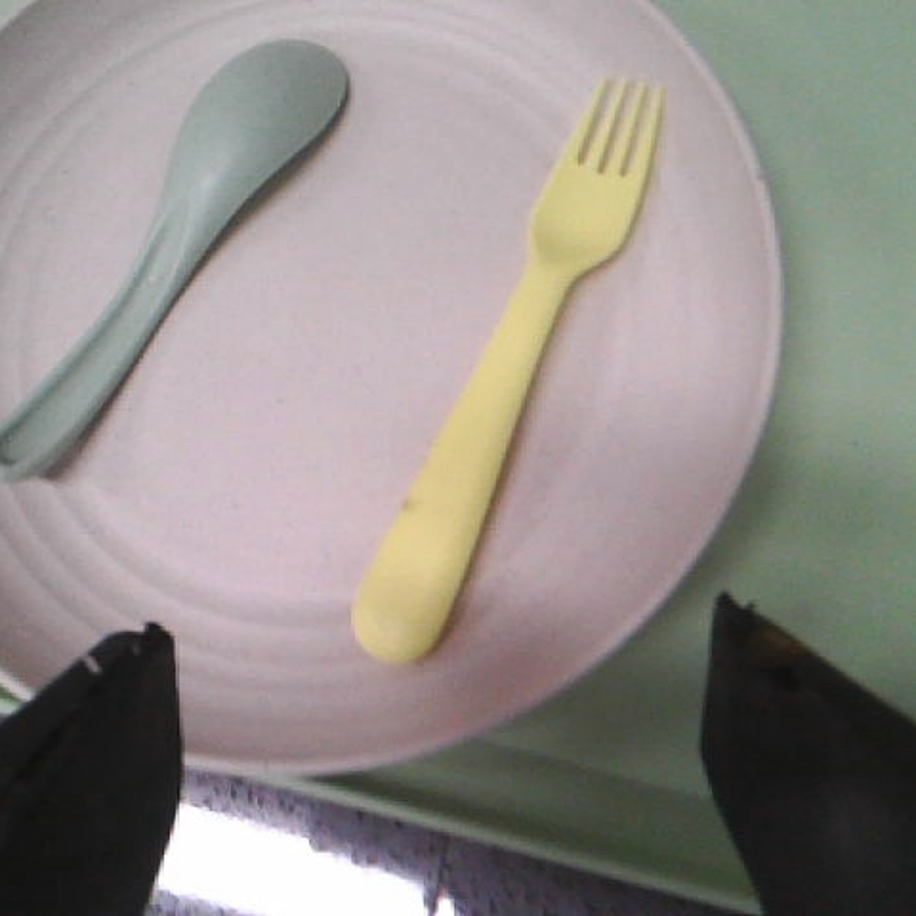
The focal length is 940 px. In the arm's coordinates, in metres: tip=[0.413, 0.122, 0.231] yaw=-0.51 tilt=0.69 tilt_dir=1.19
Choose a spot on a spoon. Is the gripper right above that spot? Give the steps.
Spoon: pixel (273, 100)
Where the gripper would land: (483, 716)
Gap right in the image ≈ -0.050 m
Gap up in the image ≈ 0.160 m
Image right, in the arm's axes = (cos(yaw), sin(yaw)) = (cos(-0.51), sin(-0.51)) = (0.873, -0.488)
Image up, in the arm's axes = (-sin(yaw), cos(yaw)) = (0.488, 0.873)
Move = gap right * image right + gap up * image up = -0.050 * (0.873, -0.488) + 0.160 * (0.488, 0.873) = (0.034, 0.164) m
New position = tip + move = (0.413, 0.122) + (0.034, 0.164) = (0.447, 0.286) m
Length of the move = sqrt(0.034^2 + 0.164^2) = 0.167 m
Lined up (within 0.02 m)? 0.167 >= 0.02, so no
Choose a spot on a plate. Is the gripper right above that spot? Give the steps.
Plate: pixel (222, 510)
Where the gripper would land: (483, 716)
Gap right in the image ≈ -0.066 m
Gap up in the image ≈ 0.052 m
Image right, in the arm's axes = (cos(yaw), sin(yaw)) = (cos(-0.51), sin(-0.51)) = (0.873, -0.488)
Image up, in the arm's axes = (-sin(yaw), cos(yaw)) = (0.488, 0.873)
Move = gap right * image right + gap up * image up = -0.066 * (0.873, -0.488) + 0.052 * (0.488, 0.873) = (-0.032, 0.078) m
New position = tip + move = (0.413, 0.122) + (-0.032, 0.078) = (0.381, 0.200) m
Length of the move = sqrt((-0.032)^2 + 0.078^2) = 0.084 m
Lined up (within 0.02 m)? 0.084 >= 0.02, so no
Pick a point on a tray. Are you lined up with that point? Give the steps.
Tray: pixel (878, 533)
Where the gripper would land: (483, 716)
Gap right in the image ≈ 0.094 m
Gap up in the image ≈ 0.040 m
Image right, in the arm's axes = (cos(yaw), sin(yaw)) = (cos(-0.51), sin(-0.51)) = (0.873, -0.488)
Image up, in the arm's axes = (-sin(yaw), cos(yaw)) = (0.488, 0.873)
Move = gap right * image right + gap up * image up = 0.094 * (0.873, -0.488) + 0.040 * (0.488, 0.873) = (0.102, -0.011) m
New position = tip + move = (0.413, 0.122) + (0.102, -0.011) = (0.515, 0.111) m
Length of the move = sqrt(0.102^2 + (-0.011)^2) = 0.103 m
Lined up (within 0.02 m)? 0.103 >= 0.02, so no
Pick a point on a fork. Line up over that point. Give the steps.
Fork: pixel (586, 208)
Where the gripper would land: (483, 716)
Gap right in the image ≈ 0.032 m
Gap up in the image ≈ 0.129 m
Image right, in the arm's axes = (cos(yaw), sin(yaw)) = (cos(-0.51), sin(-0.51)) = (0.873, -0.488)
Image up, in the arm's axes = (-sin(yaw), cos(yaw)) = (0.488, 0.873)
Move = gap right * image right + gap up * image up = 0.032 * (0.873, -0.488) + 0.129 * (0.488, 0.873) = (0.091, 0.097) m
New position = tip + move = (0.413, 0.122) + (0.091, 0.097) = (0.504, 0.219) m
Length of the move = sqrt(0.091^2 + 0.097^2) = 0.133 m
Already lined up (within 0.02 m)? 0.133 >= 0.02, so no
